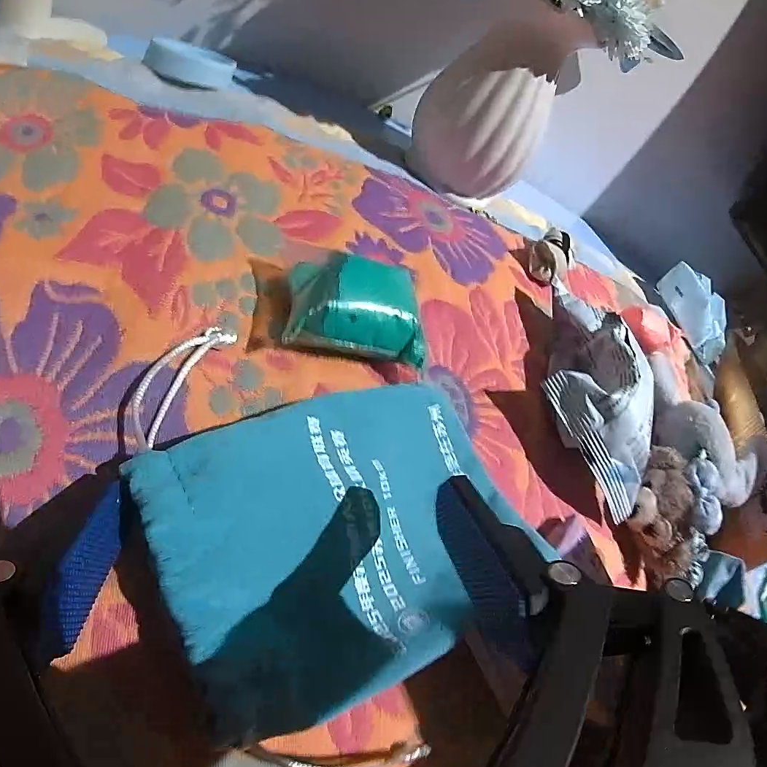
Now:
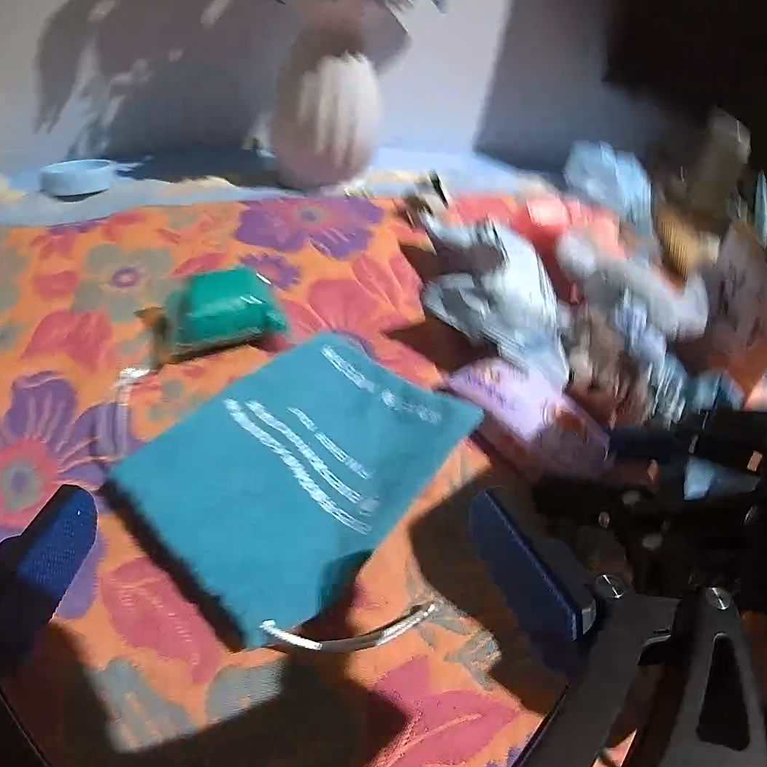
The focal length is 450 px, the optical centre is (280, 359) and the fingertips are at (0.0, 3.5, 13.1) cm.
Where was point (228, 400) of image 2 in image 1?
[312, 418]
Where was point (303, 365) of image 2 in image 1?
[402, 409]
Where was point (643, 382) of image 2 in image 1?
[691, 541]
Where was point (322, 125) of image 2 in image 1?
[487, 129]
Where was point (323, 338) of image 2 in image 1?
[434, 391]
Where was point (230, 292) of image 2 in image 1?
[381, 295]
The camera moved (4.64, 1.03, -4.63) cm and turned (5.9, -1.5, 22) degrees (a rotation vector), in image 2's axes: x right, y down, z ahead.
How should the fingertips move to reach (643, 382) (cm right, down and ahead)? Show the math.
In image 1: (691, 541)
Lens distortion: too large to triangulate
Depth by eye ~ 17.5 cm
Right of the camera ~ 18.6 cm
Down from the camera ~ 1.2 cm
Offset = (right, down, depth) - fingertips = (18.6, 1.2, 17.5) - (0.0, 3.5, 13.1) = (18.6, -2.3, 4.4) cm
If I closed now, would that point be between the fingertips? no
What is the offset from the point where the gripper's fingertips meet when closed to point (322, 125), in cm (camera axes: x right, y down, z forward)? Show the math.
In image 1: (487, 129)
Lens distortion: too large to triangulate
Depth by eye ~ 29.5 cm
Right of the camera ~ 3.0 cm
Down from the camera ~ -17.0 cm
Offset = (right, down, depth) - fingertips = (3.0, -17.0, 29.5) - (0.0, 3.5, 13.1) = (3.0, -20.5, 16.4) cm
If I closed now, would that point be between the fingertips? no
